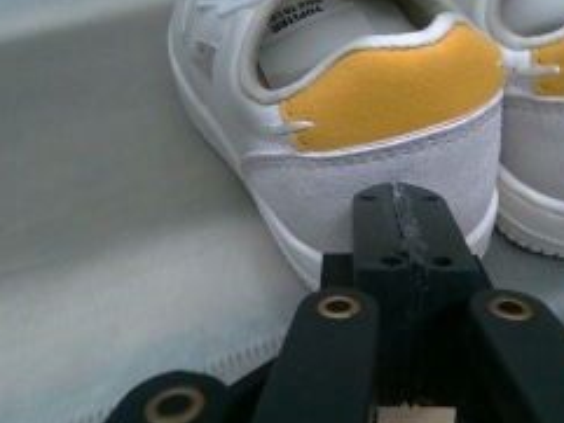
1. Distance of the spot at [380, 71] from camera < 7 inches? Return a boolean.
true
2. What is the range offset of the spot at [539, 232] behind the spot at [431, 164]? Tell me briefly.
Something like 1.6 inches.
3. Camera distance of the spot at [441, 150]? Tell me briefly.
Depth: 3.5 inches.
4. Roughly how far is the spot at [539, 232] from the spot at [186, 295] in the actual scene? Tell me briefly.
Approximately 3.9 inches.
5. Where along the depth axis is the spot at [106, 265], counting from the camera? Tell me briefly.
6.1 inches.
